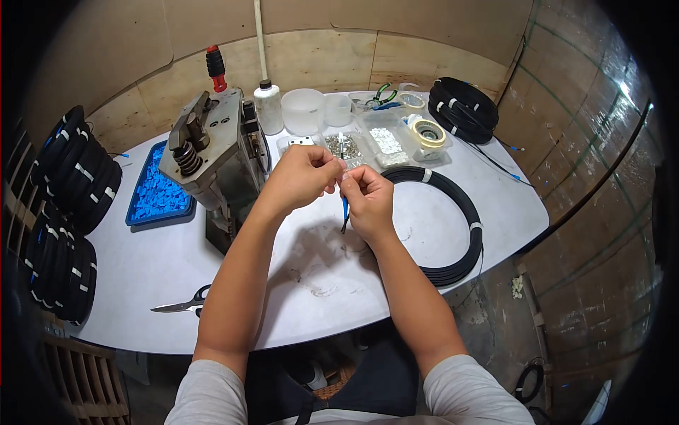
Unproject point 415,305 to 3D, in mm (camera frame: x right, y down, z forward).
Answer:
(120, 140, 302)

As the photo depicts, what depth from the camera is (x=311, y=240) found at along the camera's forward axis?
434 mm

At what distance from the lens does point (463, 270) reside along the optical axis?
0.390m

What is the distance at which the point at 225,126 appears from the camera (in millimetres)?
278

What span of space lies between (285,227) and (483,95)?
2.940ft

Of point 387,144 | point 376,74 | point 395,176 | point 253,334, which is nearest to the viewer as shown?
point 253,334

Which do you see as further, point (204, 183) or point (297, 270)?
point (297, 270)

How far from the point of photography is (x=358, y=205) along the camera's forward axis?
291 mm

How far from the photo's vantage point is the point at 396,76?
854 mm

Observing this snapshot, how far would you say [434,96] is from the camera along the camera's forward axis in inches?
25.40

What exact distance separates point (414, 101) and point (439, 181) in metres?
0.365

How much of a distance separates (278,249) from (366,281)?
18.3 centimetres

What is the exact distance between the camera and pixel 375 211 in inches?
11.81

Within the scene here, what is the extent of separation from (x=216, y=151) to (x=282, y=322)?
29.3 cm

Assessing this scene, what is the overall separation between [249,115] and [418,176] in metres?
0.420

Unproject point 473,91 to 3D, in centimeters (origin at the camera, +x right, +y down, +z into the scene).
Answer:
(57.1, -51.5, 67.2)

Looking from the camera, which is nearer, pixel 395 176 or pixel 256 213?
pixel 256 213

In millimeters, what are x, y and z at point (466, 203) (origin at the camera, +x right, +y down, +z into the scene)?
(317, -27, 470)

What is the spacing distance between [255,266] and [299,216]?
21.3 cm

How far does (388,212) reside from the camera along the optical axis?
31.7 cm

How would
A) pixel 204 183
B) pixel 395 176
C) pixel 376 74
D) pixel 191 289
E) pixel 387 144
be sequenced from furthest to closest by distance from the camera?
1. pixel 376 74
2. pixel 387 144
3. pixel 395 176
4. pixel 191 289
5. pixel 204 183

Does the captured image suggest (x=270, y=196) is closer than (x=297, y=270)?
Yes

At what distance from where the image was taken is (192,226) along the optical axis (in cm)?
43.1
